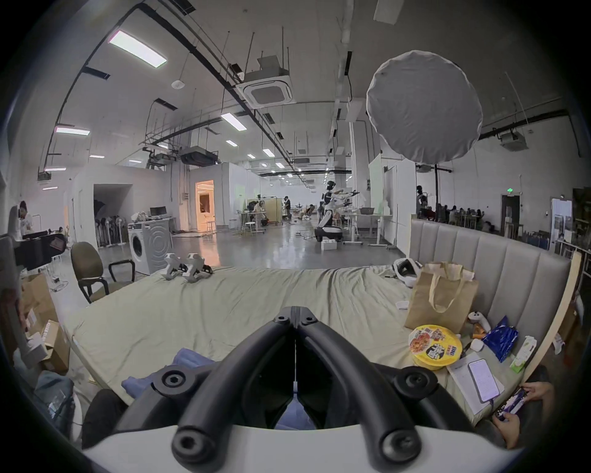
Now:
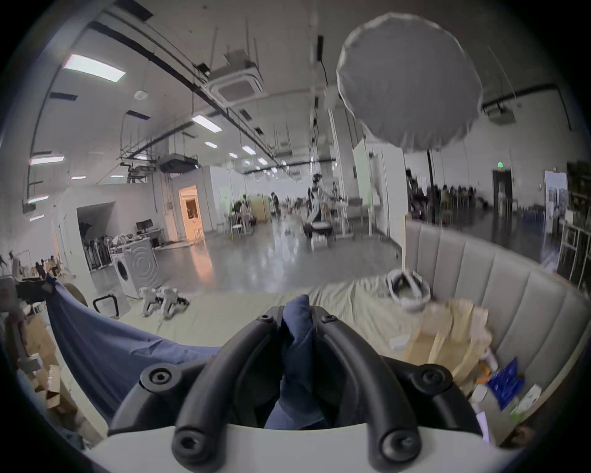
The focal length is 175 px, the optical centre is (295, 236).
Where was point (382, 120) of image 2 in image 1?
[398, 135]
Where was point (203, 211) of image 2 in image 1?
[217, 205]
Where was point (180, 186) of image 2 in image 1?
[197, 179]
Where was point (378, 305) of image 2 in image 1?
[385, 282]
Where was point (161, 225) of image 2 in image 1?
[174, 213]
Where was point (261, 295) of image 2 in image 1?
[282, 270]
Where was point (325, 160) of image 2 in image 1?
[340, 171]
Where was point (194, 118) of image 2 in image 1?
[223, 115]
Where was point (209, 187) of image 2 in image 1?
[226, 183]
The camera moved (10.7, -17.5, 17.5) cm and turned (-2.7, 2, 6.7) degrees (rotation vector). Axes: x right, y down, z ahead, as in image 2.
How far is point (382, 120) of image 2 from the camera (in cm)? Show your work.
Match in image 1: (398, 135)
Lens distortion: too large to triangulate
Depth by eye ~ 79.6 cm
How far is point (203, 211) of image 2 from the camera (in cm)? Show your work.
Match in image 1: (217, 205)
Lens distortion: too large to triangulate
Depth by eye ~ 669.2 cm
